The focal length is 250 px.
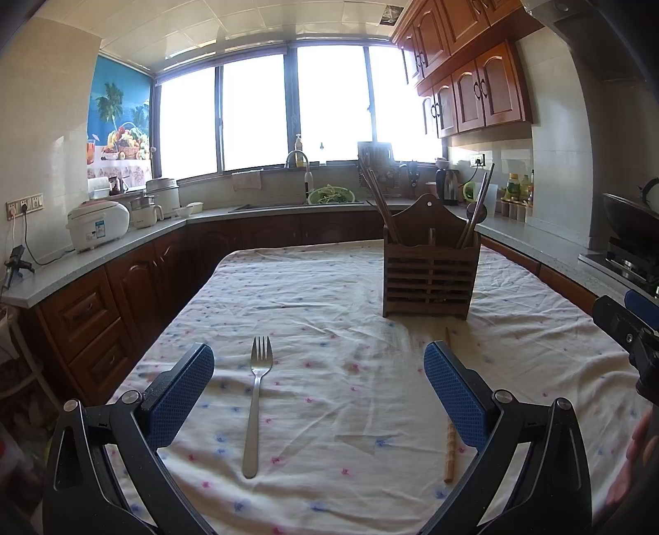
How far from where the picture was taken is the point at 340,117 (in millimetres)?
1842

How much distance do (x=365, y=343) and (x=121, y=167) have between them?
7.087 feet

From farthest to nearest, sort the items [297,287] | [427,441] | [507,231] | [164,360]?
[507,231]
[297,287]
[164,360]
[427,441]

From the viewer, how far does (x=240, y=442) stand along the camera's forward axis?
0.185 m

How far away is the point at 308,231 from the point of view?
4.658ft

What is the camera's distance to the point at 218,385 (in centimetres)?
25.5

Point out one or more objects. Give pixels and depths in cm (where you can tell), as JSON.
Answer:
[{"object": "metal fork", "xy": [256, 401], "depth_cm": 23.3}, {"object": "rice cooker", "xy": [97, 224]}, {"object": "cloth-covered table", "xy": [330, 296], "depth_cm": 46.0}, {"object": "chopstick", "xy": [450, 445], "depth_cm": 16.2}, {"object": "holder", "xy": [428, 276], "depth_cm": 34.6}]

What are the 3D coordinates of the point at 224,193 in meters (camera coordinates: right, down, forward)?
(-0.733, -0.612, 1.866)

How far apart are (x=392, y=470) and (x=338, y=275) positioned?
0.429 m

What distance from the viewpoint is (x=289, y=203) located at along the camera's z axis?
1.855 m

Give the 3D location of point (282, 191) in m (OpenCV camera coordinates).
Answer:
(-0.259, -0.591, 1.849)

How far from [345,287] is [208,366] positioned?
41.0 cm

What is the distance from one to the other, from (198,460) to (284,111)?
7.422 feet

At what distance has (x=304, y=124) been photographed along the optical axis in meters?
1.863

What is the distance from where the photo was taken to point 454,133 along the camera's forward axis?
1257 millimetres

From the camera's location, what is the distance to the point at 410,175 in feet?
5.390

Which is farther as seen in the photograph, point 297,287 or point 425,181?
point 425,181

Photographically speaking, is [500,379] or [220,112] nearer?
[500,379]
